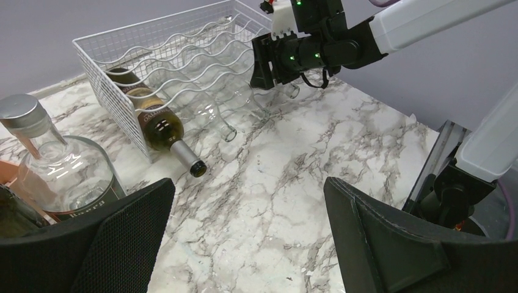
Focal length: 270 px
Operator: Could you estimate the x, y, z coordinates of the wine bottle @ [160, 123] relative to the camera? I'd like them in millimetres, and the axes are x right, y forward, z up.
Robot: (-174, 457, 45)
